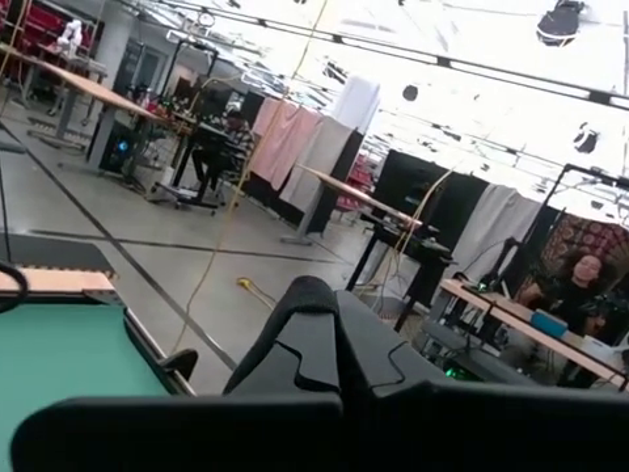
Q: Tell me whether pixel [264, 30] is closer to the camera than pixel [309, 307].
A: No.
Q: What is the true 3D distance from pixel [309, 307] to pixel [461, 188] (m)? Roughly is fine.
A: 3.6
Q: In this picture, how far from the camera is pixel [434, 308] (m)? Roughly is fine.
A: 3.1
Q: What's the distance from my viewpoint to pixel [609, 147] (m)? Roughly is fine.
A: 3.8
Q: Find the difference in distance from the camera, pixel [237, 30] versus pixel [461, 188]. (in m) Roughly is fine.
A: 1.6
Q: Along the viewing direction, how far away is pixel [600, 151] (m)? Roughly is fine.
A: 3.9
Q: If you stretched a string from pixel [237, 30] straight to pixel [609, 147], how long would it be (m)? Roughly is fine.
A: 4.1
